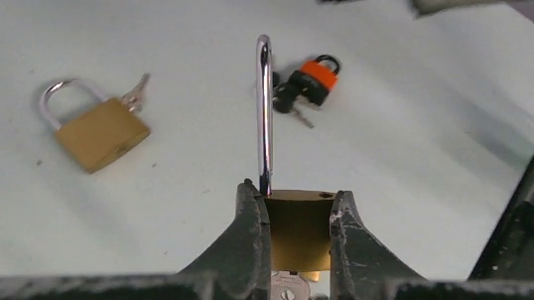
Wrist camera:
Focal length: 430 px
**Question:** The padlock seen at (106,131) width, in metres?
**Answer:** 0.063 m

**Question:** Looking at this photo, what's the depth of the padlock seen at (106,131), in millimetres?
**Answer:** 388 mm

